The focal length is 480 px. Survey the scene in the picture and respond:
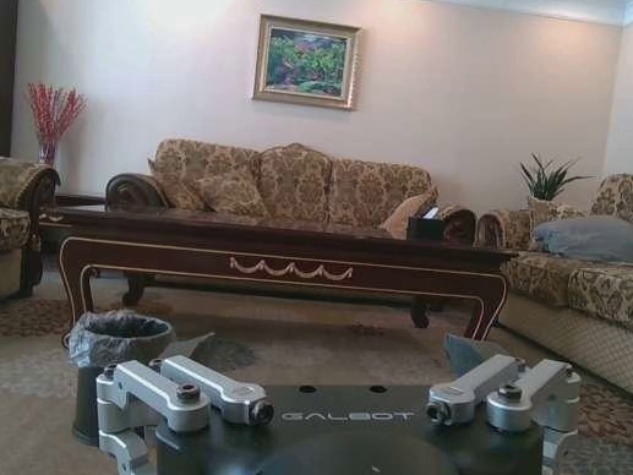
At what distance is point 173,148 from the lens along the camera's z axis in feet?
11.093

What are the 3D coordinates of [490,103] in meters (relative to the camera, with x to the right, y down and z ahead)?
(1.399, -1.081, 3.864)

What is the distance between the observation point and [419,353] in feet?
6.869

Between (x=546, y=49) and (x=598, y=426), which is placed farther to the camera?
(x=546, y=49)

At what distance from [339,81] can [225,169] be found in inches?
45.44

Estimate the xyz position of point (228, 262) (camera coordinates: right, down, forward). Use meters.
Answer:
(-0.319, 0.091, 1.734)

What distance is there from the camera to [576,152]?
3.966 meters

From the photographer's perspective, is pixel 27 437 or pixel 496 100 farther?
pixel 496 100

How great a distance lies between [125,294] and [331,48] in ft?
7.986

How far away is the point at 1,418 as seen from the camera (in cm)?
118.0

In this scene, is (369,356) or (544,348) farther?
(544,348)

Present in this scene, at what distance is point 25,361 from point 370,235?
1.251m

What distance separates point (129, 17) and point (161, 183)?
1.516 metres

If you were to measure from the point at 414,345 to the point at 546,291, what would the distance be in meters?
0.641

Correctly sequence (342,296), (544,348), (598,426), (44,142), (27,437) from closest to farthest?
(27,437), (598,426), (544,348), (342,296), (44,142)

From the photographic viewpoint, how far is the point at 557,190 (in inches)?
145.28

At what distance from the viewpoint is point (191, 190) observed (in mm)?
3109

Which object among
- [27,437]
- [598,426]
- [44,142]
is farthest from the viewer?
[44,142]

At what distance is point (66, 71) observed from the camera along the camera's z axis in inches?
138.47

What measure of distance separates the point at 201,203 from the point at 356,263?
5.396 ft

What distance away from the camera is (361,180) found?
3490 mm

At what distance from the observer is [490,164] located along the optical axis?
3901mm

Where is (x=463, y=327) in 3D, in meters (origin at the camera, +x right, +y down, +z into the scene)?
(0.769, 0.472, 2.528)
